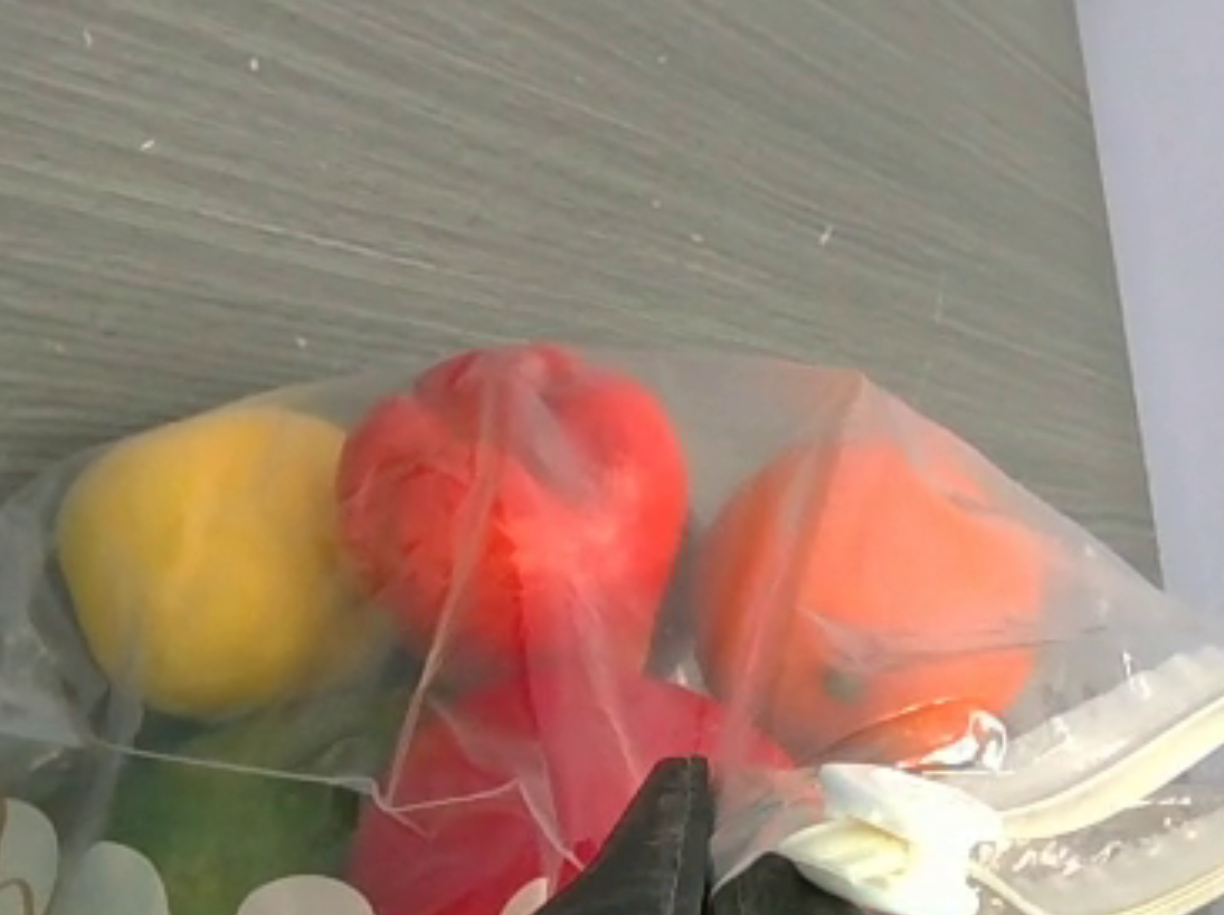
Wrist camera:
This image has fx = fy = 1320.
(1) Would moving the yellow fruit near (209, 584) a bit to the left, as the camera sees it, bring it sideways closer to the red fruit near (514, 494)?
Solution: no
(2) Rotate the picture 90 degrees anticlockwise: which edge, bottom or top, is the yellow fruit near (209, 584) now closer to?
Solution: bottom
